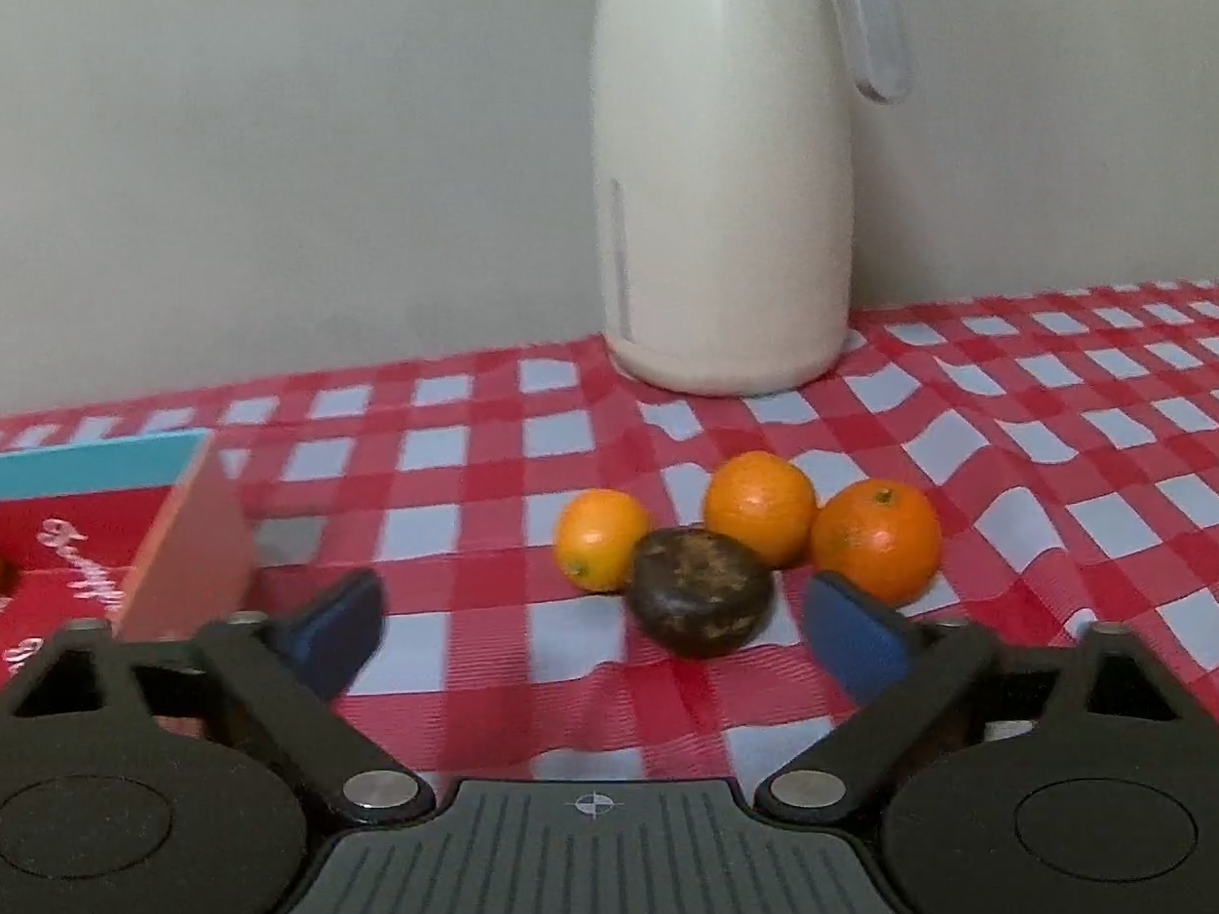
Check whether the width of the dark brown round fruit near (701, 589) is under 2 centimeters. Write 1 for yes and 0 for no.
0
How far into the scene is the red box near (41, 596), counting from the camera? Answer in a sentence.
That's 22.7 centimeters.
